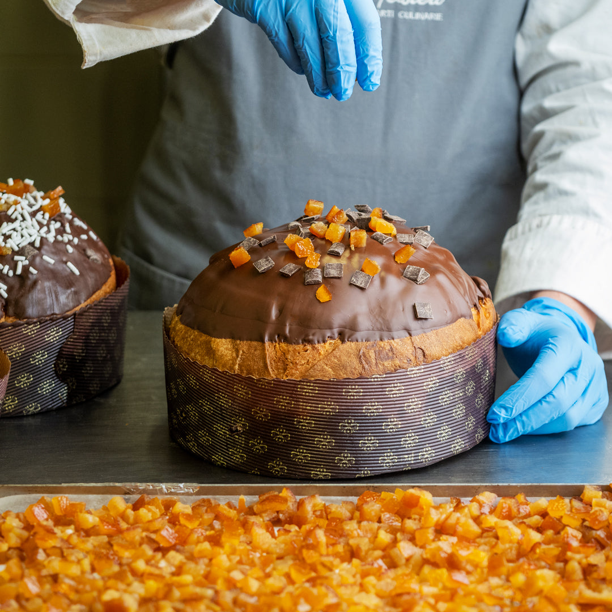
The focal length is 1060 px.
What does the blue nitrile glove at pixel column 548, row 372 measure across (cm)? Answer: 9.5 cm
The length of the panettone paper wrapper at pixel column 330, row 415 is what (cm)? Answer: 20.4 cm
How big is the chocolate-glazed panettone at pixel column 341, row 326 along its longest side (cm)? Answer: 20.2 cm
